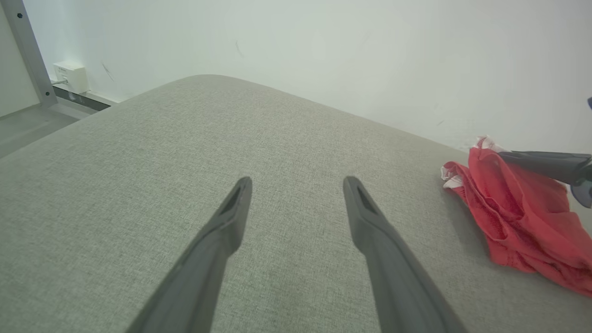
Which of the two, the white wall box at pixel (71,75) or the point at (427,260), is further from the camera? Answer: The white wall box at pixel (71,75)
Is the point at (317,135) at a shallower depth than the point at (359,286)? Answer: No
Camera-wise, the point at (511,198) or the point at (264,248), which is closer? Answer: The point at (264,248)
